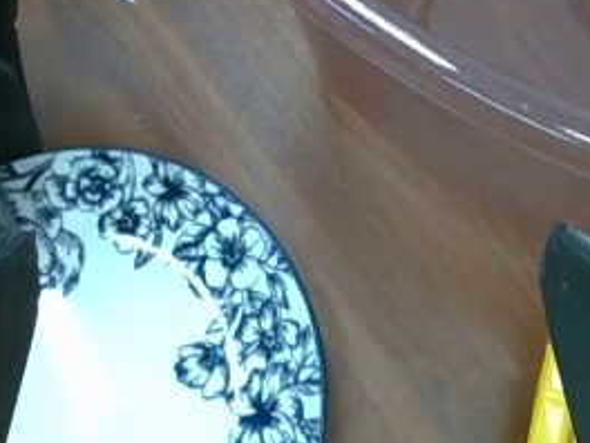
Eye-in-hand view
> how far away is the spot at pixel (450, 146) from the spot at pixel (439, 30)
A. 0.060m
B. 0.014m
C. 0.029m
A.
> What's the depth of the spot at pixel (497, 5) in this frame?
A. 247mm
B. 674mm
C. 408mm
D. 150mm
C.
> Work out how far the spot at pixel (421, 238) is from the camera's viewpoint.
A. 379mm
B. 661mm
A.
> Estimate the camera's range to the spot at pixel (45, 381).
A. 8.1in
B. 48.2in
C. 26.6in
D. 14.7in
D.
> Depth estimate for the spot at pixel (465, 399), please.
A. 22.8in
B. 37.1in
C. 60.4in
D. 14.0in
D.
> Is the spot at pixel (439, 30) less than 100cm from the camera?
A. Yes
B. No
A.
